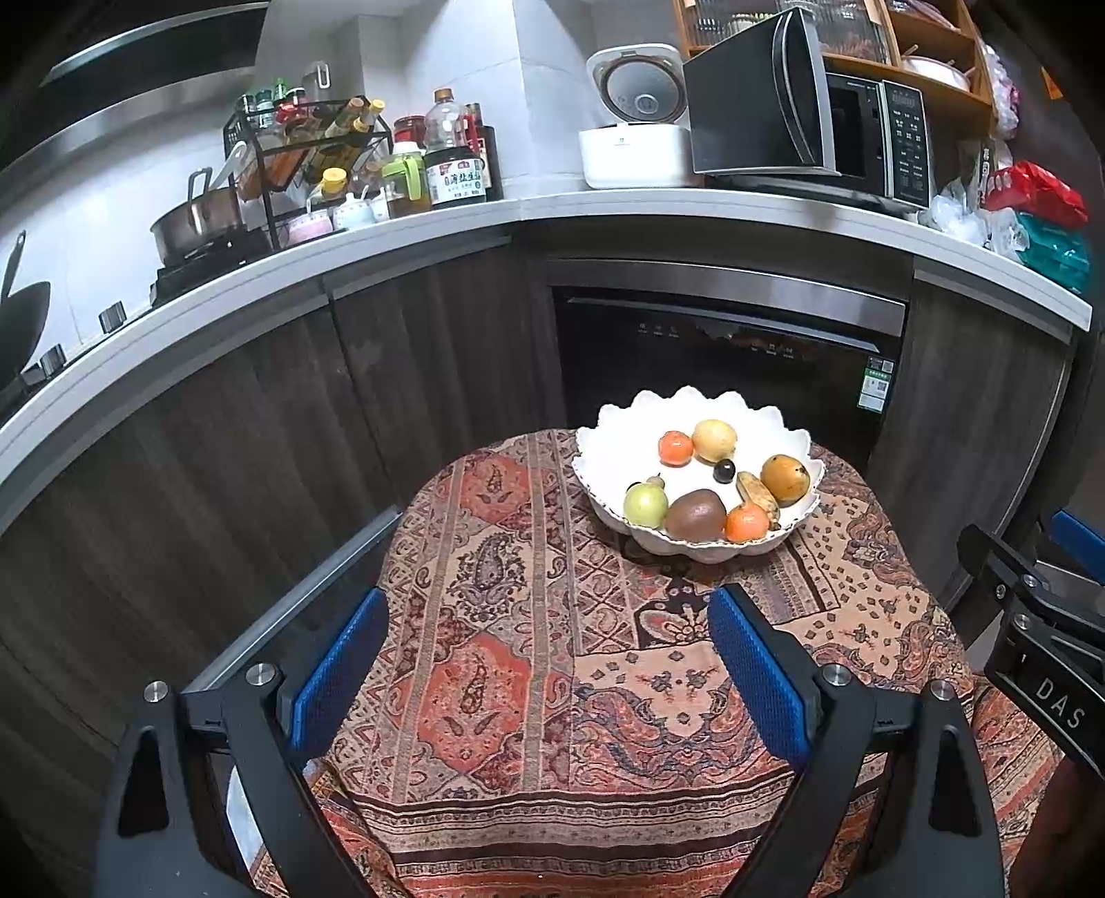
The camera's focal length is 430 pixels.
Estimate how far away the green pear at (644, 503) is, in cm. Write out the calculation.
True span ≈ 4.6 cm
Edge pixels: (623, 500), (667, 507)
Span in the image = √((667 − 623)² + (507 − 500)²) = 45 px
Depth = focal length × true span ÷ span in the image = 430 × 4.6 ÷ 45 = 44.0 cm
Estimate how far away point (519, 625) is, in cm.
37.3
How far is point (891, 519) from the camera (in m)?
0.573
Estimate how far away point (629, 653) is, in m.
0.337
